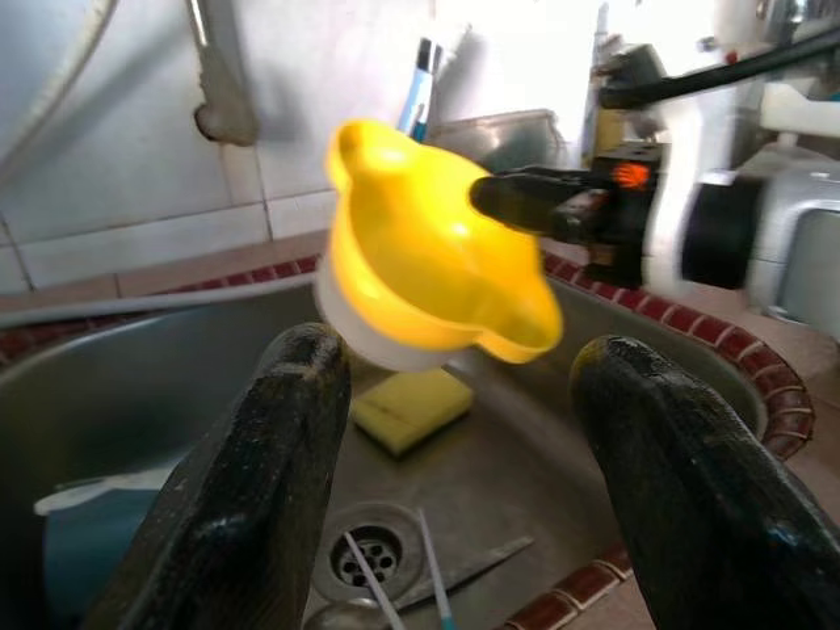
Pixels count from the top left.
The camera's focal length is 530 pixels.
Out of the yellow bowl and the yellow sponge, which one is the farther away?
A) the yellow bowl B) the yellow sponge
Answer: B
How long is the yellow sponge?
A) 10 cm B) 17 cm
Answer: A
